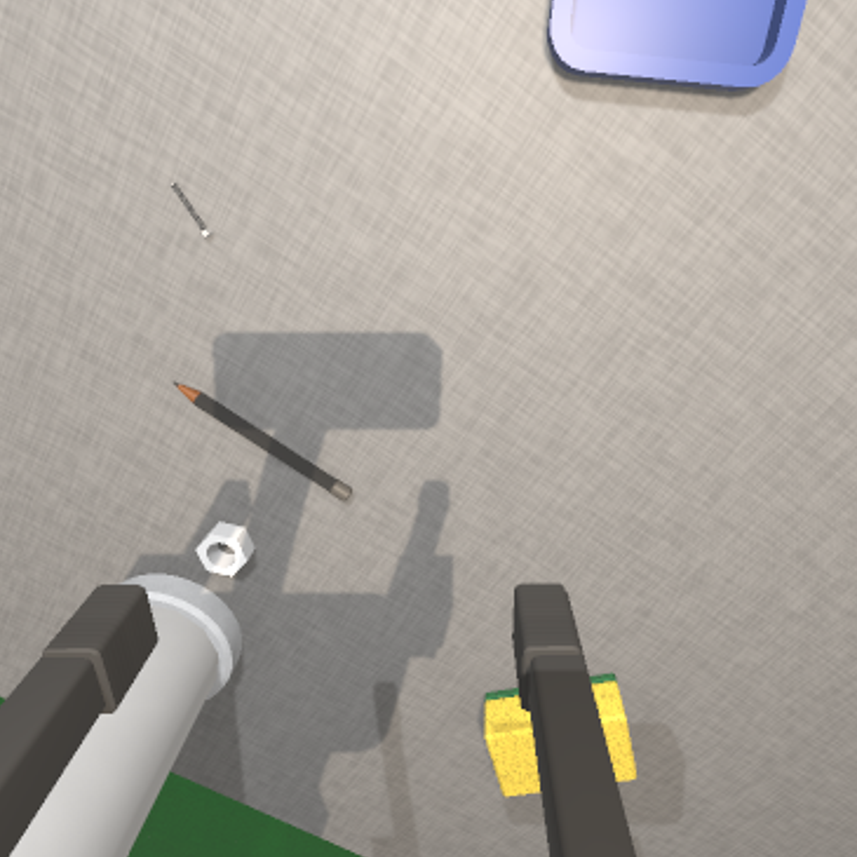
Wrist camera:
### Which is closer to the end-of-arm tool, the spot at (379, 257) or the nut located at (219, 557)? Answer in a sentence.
It's the spot at (379, 257) that's closer.

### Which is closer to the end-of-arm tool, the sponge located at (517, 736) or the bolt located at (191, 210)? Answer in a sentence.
It's the bolt that's closer.

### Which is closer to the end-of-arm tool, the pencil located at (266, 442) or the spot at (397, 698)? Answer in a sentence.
It's the pencil located at (266, 442) that's closer.

